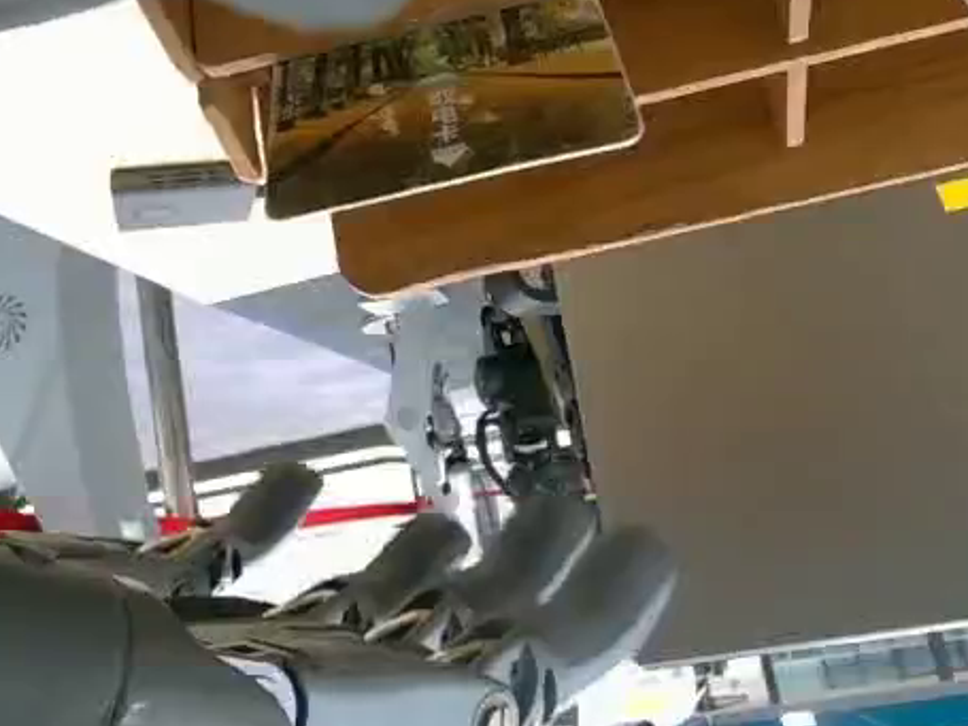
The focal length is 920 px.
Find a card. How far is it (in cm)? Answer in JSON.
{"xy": [471, 99], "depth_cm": 14.3}
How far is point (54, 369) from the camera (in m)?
1.402
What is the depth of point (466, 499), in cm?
213.6
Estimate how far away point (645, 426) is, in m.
0.320
